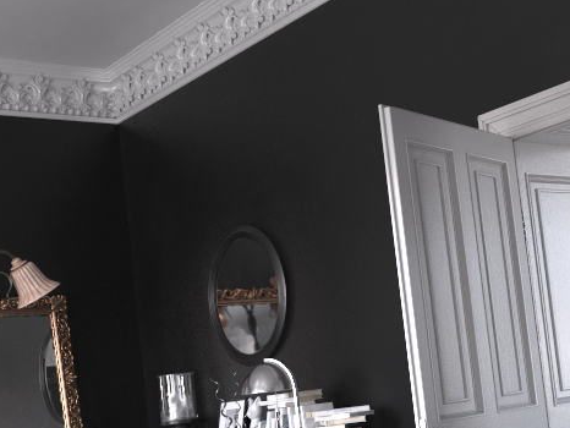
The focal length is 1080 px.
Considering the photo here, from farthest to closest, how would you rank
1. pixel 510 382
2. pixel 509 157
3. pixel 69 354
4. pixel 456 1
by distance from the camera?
pixel 69 354 > pixel 456 1 > pixel 509 157 > pixel 510 382

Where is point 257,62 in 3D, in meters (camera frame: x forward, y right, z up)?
(7.13, -0.17, 0.96)

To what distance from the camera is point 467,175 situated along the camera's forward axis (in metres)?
4.86

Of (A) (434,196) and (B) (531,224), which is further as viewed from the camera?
(B) (531,224)

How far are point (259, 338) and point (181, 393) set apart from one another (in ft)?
2.78

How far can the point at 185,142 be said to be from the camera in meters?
7.88

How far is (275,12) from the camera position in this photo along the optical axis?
6875 millimetres

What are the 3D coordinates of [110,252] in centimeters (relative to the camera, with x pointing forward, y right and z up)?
(847, -132, -30)

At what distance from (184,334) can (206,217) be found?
2.95ft

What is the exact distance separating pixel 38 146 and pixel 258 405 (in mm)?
2926

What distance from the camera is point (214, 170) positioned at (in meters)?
7.56

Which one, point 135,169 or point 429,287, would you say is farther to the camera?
point 135,169

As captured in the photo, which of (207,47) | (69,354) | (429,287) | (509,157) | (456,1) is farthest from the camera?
(69,354)

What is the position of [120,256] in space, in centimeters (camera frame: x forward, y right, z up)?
(850, -125, -33)

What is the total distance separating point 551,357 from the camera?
5.20 metres

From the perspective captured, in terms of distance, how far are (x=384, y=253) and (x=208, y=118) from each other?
82.3 inches

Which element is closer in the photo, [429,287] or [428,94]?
[429,287]

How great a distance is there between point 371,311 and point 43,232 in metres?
3.07

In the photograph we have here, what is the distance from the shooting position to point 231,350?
727 centimetres

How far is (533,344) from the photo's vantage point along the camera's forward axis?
16.6 ft

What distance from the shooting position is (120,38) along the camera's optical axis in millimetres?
7990

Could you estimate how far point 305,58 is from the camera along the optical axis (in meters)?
6.70

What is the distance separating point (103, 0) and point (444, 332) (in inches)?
149
